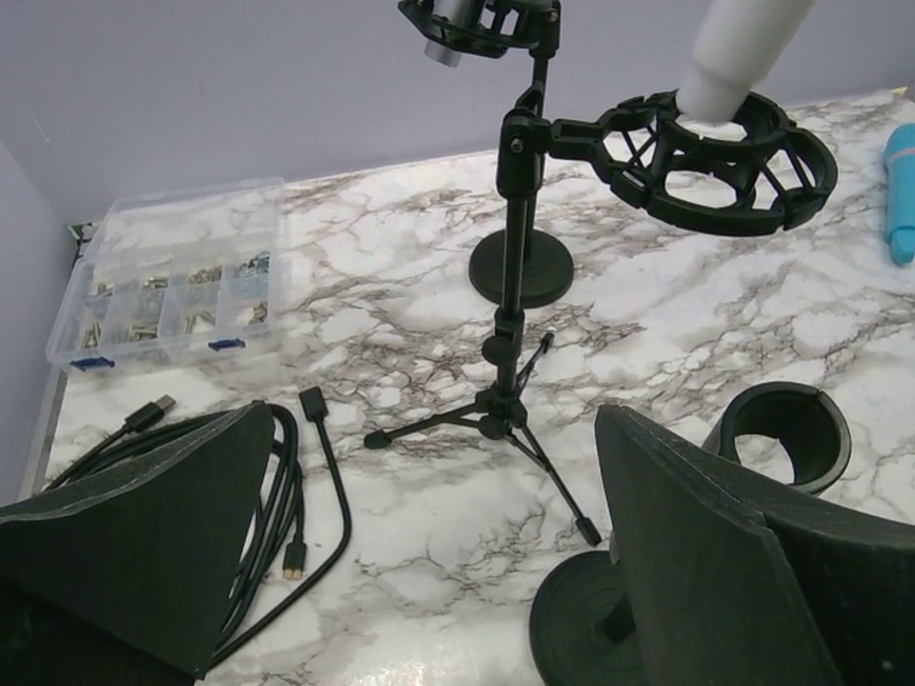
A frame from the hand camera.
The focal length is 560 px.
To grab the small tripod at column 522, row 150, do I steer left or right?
right

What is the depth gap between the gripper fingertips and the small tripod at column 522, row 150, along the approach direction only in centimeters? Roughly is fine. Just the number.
15

